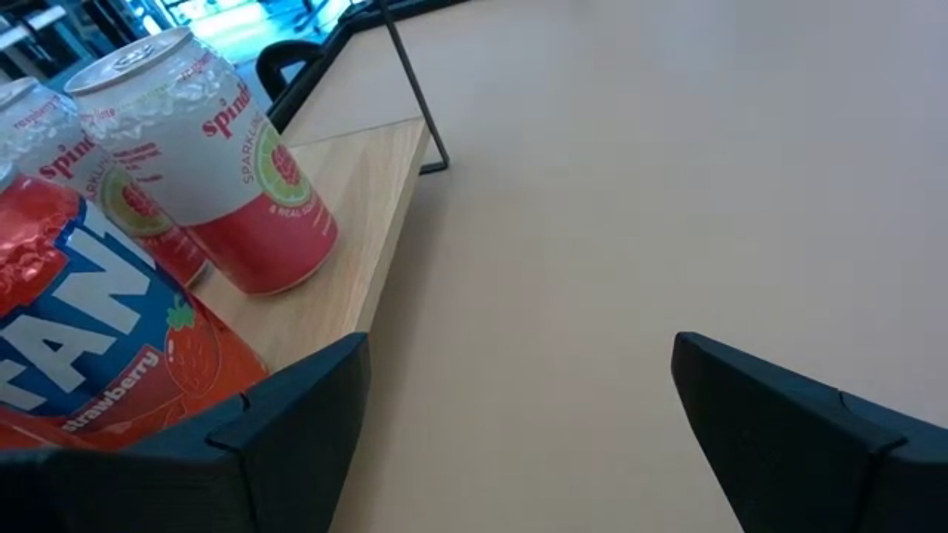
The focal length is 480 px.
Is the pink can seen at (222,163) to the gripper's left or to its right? For the pink can seen at (222,163), it's left.
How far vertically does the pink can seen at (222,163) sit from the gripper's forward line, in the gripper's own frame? That's 0.029 metres up, gripper frame.
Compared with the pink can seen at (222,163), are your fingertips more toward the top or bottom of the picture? The fingertips are closer to the bottom edge than the pink can seen at (222,163).
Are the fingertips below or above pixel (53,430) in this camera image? The fingertips appear above pixel (53,430) in the camera image.
